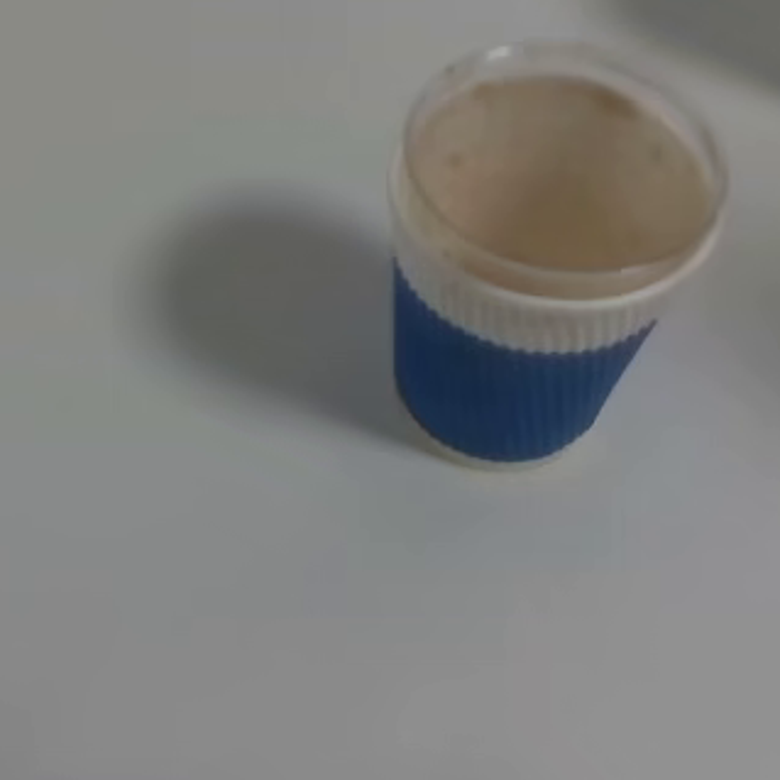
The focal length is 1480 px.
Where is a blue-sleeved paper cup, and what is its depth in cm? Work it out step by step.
Pixel: (558, 179)
Endpoints: (406, 406), (634, 74)
Apparent span = √((634 − 406)² + (406 − 74)²) = 403 px
Real span ≈ 10.7 cm
Distance = focal length × real span ÷ apparent span = 1480 × 10.7 ÷ 403 = 39.3 cm
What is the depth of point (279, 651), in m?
0.37
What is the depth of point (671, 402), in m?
0.42
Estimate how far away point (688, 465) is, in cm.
40.2
